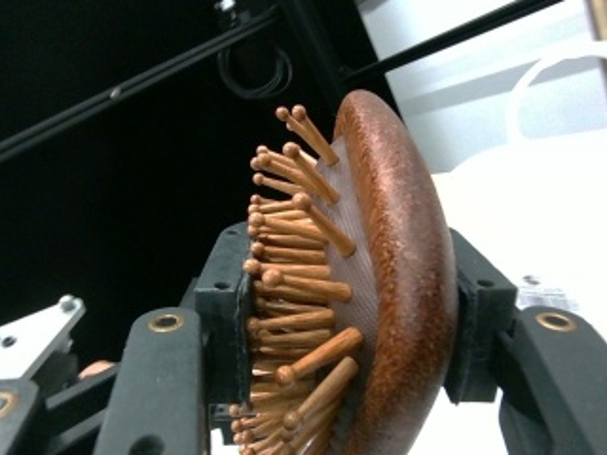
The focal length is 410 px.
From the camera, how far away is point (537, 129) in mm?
1386

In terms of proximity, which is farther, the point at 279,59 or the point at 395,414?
the point at 279,59

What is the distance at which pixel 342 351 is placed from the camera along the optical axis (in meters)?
0.078

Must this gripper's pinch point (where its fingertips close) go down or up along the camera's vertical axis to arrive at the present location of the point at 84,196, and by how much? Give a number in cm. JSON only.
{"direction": "up", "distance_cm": 9.9}

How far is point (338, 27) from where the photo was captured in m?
1.431

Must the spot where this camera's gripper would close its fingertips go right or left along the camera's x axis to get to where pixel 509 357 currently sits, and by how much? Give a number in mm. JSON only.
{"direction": "right", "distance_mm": 30}

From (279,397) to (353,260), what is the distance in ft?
0.107

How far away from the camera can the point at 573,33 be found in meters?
1.181

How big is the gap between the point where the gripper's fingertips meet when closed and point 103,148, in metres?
1.253

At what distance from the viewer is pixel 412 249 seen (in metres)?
0.068

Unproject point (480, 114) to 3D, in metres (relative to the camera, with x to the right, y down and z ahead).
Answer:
(0.636, -0.405, 1.480)

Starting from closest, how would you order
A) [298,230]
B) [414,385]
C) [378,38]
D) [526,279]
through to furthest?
[414,385], [298,230], [526,279], [378,38]

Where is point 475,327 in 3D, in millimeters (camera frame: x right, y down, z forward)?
(33, 19, 79)

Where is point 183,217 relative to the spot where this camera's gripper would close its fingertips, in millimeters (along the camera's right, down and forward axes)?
(-408, -43, 1250)

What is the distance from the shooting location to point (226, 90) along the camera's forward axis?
142.4 centimetres

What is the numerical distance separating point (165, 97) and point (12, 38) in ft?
1.351

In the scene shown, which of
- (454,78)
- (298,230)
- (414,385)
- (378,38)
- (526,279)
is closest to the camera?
(414,385)

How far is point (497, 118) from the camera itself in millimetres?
1449

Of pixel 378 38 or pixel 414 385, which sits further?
pixel 378 38

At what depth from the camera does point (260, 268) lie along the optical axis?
0.090 meters

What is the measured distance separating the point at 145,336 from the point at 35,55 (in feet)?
4.329

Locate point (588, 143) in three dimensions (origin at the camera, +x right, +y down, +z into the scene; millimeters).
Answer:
(187, -55, 271)

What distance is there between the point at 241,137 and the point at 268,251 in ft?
4.681

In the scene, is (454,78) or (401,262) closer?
(401,262)

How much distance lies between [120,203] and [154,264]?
0.219 m

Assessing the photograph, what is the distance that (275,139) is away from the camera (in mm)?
1536

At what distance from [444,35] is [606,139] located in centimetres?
98.5
